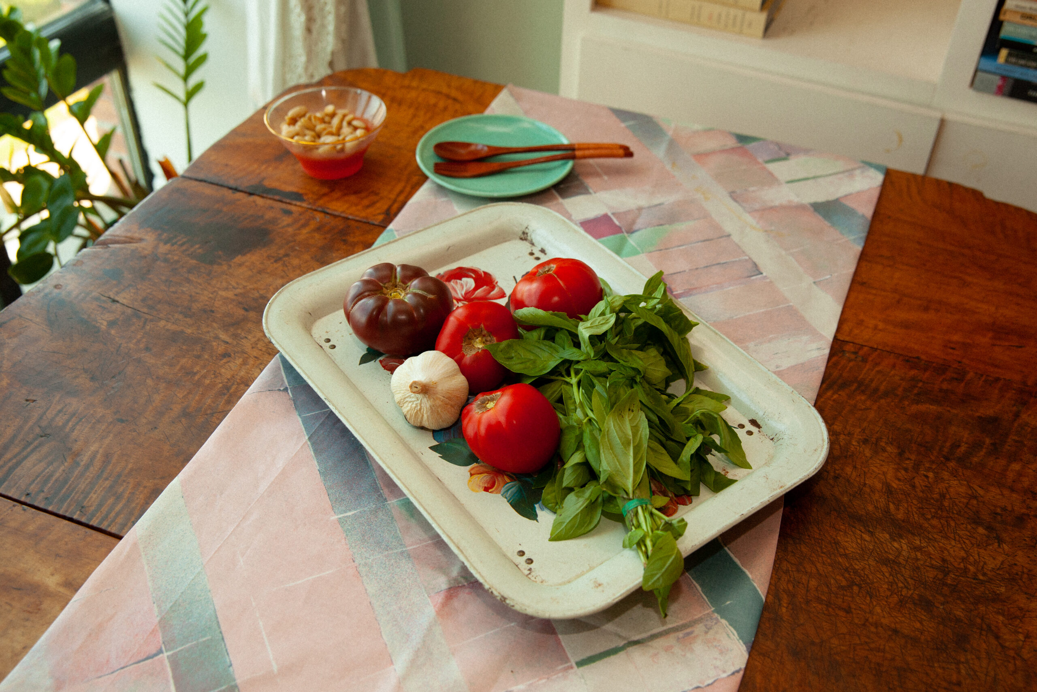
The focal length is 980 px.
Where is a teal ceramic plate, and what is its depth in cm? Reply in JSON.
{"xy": [497, 138], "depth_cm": 103.0}
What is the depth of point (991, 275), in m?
0.881
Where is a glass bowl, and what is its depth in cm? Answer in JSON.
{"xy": [335, 142], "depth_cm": 94.7}
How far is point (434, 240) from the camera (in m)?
0.875
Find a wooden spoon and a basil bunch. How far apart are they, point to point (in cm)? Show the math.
Wooden spoon: at (505, 165), depth: about 98.5 cm
Basil bunch: at (623, 421), depth: about 66.6 cm
Difference across the image: about 24.6 cm
Depth difference = 98.5 - 66.6 = 31.9 cm
Total distance = sqrt(difference across the image^2 + depth difference^2) = sqrt(24.6^2 + 31.9^2) = 40.3 cm
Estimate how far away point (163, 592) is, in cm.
64.7
